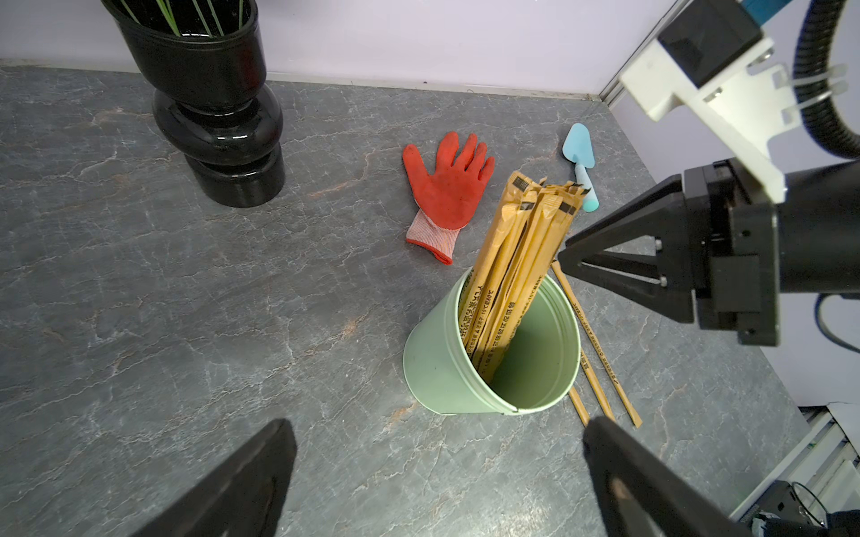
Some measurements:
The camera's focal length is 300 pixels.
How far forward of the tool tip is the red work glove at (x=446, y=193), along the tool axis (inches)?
14.7
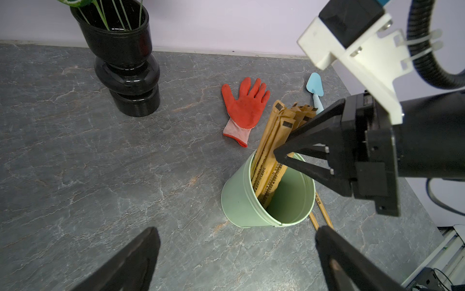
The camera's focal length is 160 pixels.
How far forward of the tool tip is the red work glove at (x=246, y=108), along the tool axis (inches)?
15.0
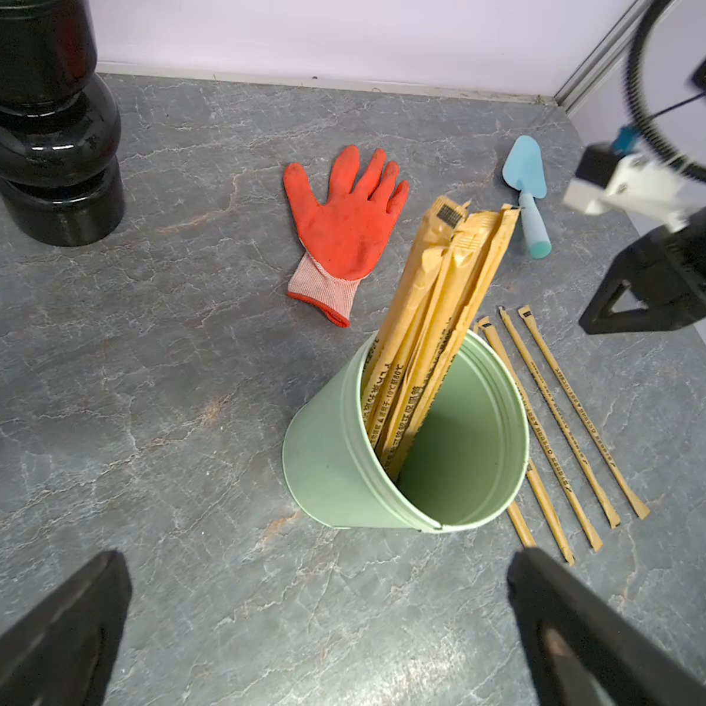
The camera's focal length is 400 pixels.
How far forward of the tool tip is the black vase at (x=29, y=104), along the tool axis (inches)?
8.1
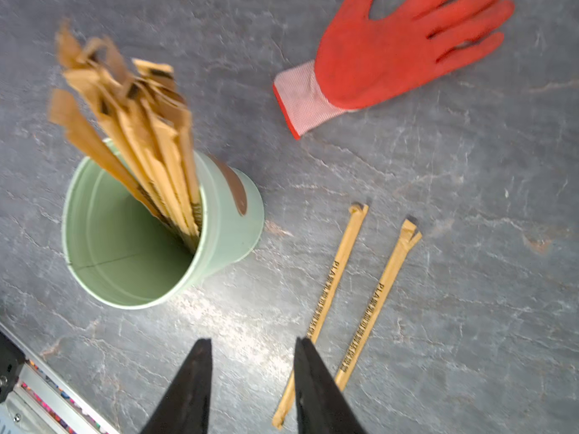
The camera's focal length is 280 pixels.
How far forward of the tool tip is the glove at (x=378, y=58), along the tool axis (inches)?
9.8
